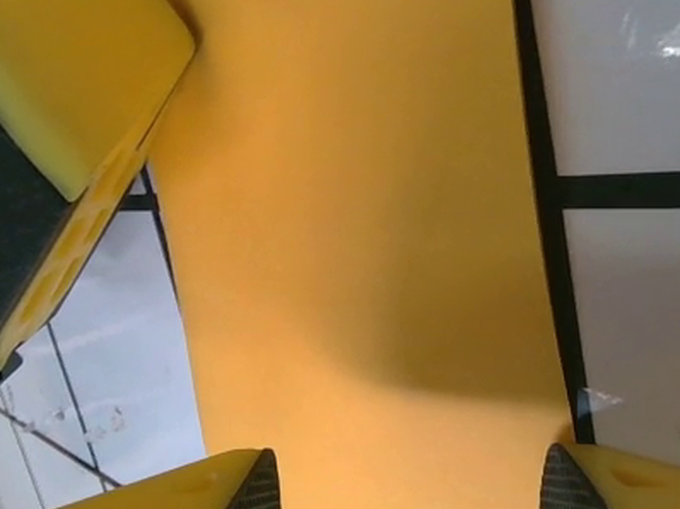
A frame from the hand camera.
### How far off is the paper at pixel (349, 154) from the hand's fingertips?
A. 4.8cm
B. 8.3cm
A

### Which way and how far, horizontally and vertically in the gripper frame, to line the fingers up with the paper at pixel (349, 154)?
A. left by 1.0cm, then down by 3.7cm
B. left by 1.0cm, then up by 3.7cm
B

